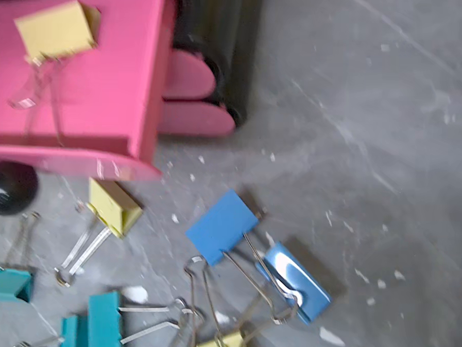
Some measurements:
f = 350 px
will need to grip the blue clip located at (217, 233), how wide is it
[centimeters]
3.4 centimeters wide.
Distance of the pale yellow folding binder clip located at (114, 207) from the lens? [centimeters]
About 31.0 centimeters from the camera.
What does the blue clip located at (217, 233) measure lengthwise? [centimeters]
Probably 5.0 centimeters.
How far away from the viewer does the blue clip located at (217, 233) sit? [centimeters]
Roughly 27.6 centimeters.
